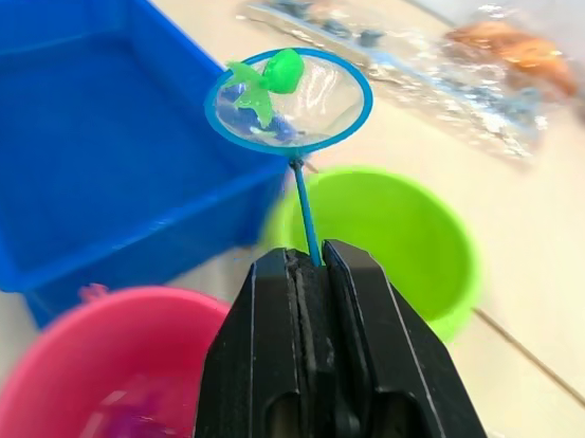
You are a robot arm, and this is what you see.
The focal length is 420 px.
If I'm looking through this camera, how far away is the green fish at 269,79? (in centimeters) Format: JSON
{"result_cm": 19.2}
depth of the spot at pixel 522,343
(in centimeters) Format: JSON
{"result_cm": 29.7}
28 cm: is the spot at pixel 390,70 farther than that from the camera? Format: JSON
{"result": true}
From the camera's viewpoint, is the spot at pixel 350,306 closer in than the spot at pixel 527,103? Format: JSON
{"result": true}
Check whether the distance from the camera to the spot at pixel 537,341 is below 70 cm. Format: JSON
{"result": true}
